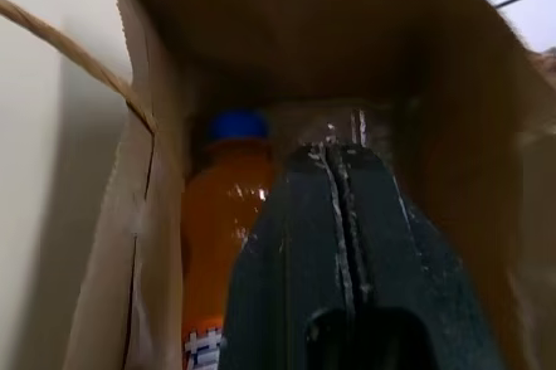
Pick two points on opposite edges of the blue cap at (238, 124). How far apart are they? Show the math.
Physical span ≈ 2.1 cm
Edge pixels: (210, 125), (265, 124)
Apparent span = sqrt((265 - 210)^2 + (125 - 124)^2) = 55 px
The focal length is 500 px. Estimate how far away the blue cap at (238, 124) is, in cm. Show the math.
Distance from the camera = focal length * physical span / apparent span = 500 * 2.1 / 55 = 19.1 cm
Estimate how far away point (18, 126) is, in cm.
18.2
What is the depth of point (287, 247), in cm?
6.4
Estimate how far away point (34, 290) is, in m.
0.173
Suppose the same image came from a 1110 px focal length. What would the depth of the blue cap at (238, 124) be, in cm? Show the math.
Distance from the camera = focal length * physical span / apparent span = 1110 * 2.1 / 55 = 42.4 cm
